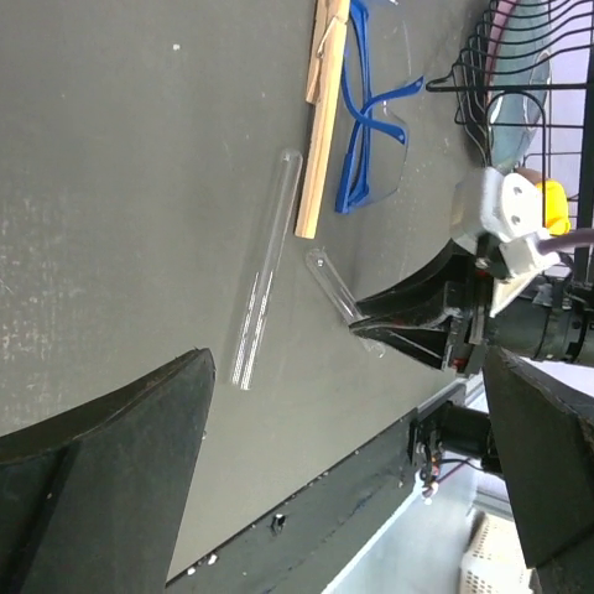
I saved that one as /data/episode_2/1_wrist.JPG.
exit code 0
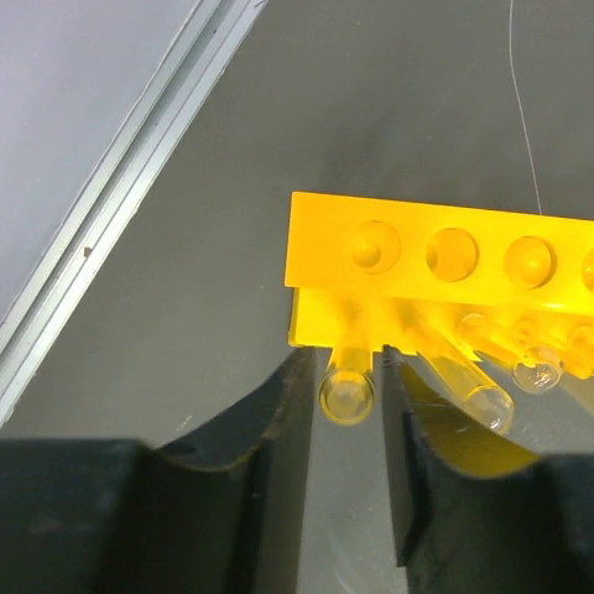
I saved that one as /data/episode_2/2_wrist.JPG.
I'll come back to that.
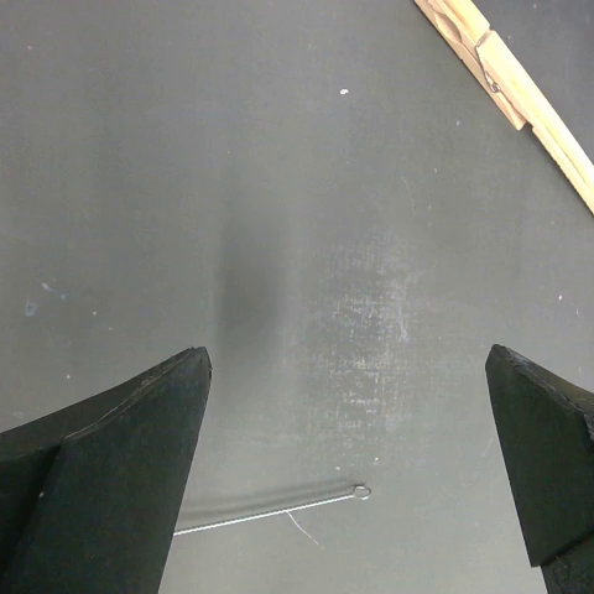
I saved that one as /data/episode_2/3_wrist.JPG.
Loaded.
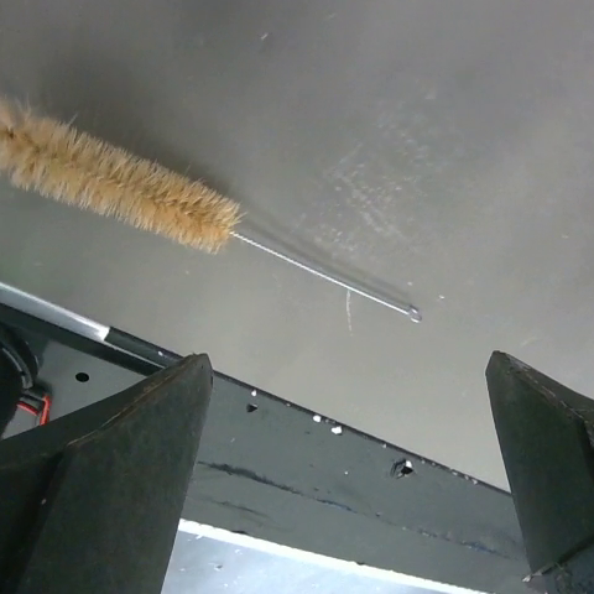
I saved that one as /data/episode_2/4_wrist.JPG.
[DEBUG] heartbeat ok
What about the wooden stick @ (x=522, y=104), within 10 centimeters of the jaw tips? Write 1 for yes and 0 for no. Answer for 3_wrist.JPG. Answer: 0
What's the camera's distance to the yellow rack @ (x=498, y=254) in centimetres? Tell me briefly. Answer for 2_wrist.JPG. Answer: It's roughly 19.8 centimeters from the lens.
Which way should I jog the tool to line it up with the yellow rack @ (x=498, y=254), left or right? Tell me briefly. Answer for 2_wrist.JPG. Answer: Right, that's it.
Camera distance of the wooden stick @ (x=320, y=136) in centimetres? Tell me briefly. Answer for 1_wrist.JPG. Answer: Looks like 31.3 centimeters.
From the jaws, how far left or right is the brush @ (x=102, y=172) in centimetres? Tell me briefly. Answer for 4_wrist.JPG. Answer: 9.2 centimeters to the left to line up with the brush @ (x=102, y=172).
